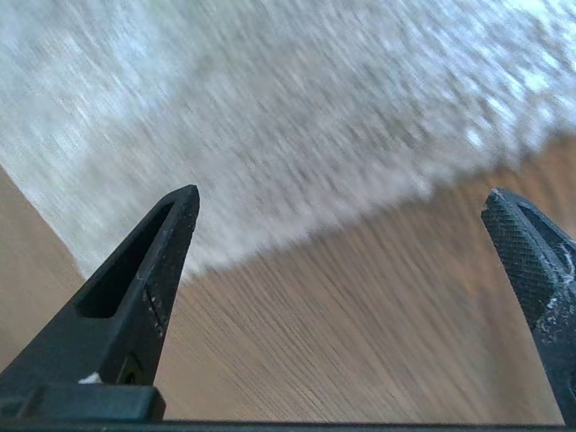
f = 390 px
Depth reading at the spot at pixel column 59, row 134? ~0.218 m
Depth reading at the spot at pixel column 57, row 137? ~0.220 m
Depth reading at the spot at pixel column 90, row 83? ~0.187 m
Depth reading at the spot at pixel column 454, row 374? ~0.174 m
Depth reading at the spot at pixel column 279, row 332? ~0.221 m
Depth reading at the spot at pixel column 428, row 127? ~0.123 m
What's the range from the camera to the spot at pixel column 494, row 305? ~0.149 m
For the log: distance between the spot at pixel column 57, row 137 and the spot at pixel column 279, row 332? ~0.164 m
